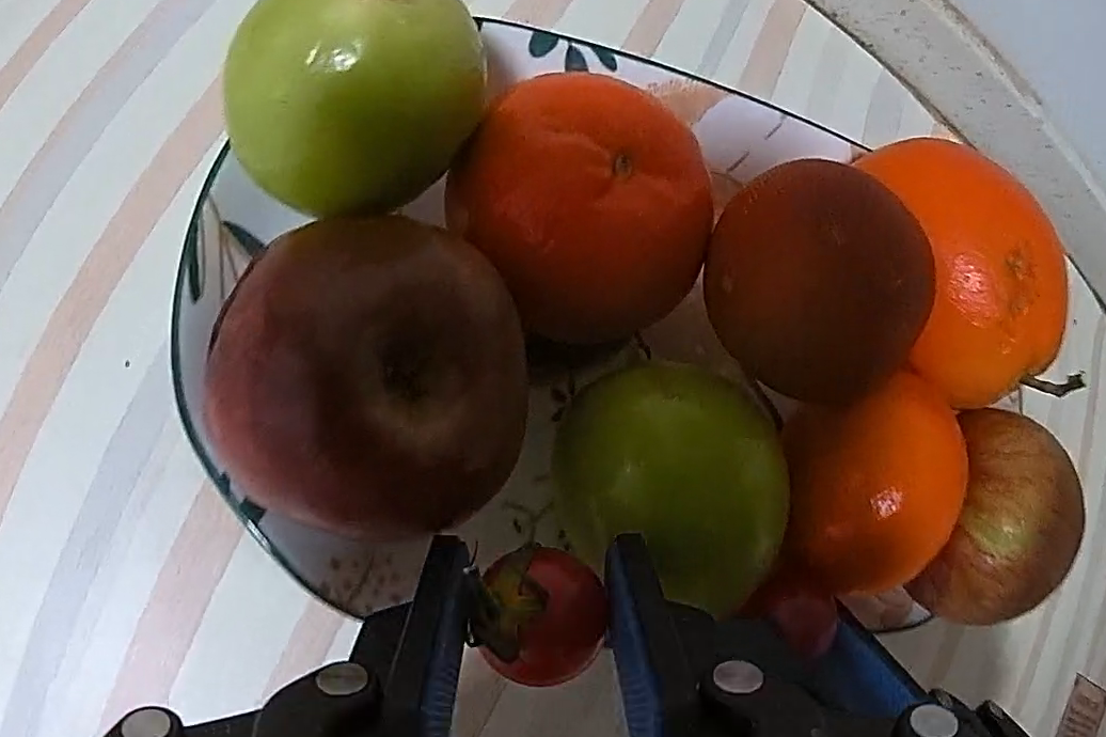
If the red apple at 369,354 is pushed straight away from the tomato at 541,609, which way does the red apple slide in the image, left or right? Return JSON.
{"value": "left"}
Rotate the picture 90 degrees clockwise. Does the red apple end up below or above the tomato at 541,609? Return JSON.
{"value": "above"}
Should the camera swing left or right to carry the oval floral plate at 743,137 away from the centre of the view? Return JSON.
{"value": "left"}
